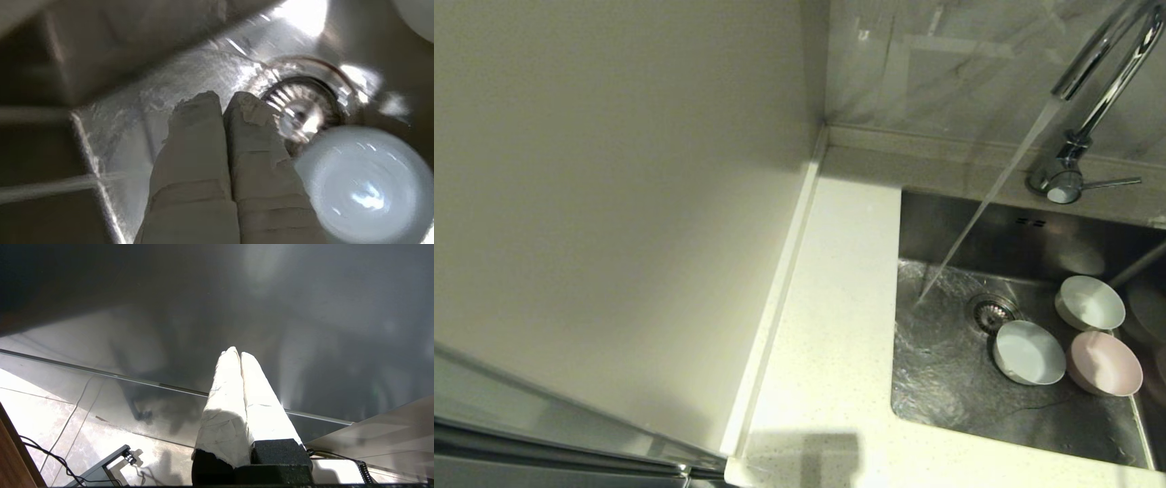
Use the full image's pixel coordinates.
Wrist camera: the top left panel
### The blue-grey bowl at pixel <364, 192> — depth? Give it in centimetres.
About 44.6 centimetres.

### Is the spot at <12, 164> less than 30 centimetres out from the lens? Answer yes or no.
No.

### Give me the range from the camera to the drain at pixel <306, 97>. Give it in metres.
About 0.464 metres.

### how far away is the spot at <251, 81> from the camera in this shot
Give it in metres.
About 0.480 metres.

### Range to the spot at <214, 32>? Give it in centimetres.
About 48.3 centimetres.

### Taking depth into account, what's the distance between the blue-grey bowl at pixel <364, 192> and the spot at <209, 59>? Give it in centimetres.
About 19.9 centimetres.

